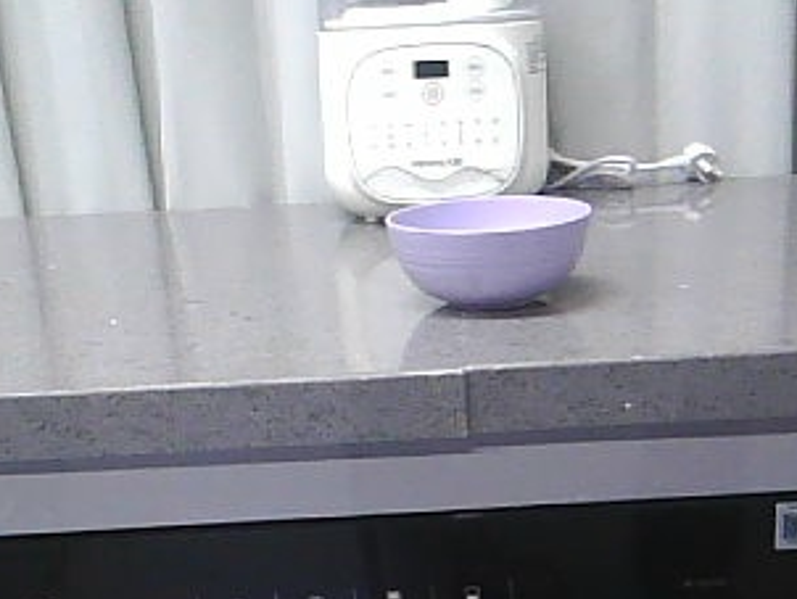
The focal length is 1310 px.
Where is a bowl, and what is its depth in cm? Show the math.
Pixel: (478, 252)
Opposite edges: (400, 261), (582, 245)
Apparent size = sqrt((582 - 400)^2 + (261 - 245)^2) = 183 px
Physical size ≈ 11.4 cm
Distance = focal length * physical size / apparent size = 1310 * 11.4 / 183 = 81.6 cm
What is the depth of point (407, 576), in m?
0.784
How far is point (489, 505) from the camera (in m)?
0.765
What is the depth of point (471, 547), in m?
0.777
